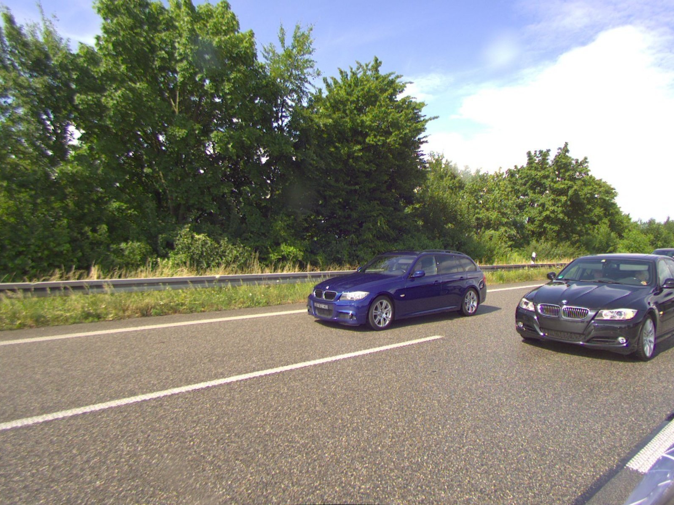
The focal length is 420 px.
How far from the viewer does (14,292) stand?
8032 mm

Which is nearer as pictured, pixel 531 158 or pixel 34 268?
pixel 34 268

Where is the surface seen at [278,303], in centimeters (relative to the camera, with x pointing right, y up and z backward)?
(-155, -130, -1104)

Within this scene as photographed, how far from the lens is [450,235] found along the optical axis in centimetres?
2172

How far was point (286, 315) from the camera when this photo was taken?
902 cm

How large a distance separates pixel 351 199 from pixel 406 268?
910cm

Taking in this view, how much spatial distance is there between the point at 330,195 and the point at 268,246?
3.65m

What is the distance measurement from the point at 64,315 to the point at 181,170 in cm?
680

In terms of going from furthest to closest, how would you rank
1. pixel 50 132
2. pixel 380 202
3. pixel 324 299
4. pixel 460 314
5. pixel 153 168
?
pixel 380 202 → pixel 153 168 → pixel 50 132 → pixel 460 314 → pixel 324 299

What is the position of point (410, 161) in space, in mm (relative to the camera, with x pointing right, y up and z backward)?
(3196, 3841, -18242)

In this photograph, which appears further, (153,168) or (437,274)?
(153,168)

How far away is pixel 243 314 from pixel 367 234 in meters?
9.23

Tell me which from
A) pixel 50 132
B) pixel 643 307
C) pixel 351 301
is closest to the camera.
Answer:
pixel 643 307

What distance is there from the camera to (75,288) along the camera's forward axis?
8809mm

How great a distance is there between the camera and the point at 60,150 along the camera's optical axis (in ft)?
40.2

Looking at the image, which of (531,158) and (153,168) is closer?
(153,168)

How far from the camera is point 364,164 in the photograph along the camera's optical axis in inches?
641

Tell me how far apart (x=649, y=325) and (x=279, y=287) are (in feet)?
27.5

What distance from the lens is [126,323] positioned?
26.6ft

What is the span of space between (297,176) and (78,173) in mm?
7174

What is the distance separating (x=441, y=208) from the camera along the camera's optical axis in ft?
81.2

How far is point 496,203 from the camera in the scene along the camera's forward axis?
28.6 meters

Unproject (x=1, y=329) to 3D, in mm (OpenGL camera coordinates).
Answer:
(-5904, -1300, -7421)
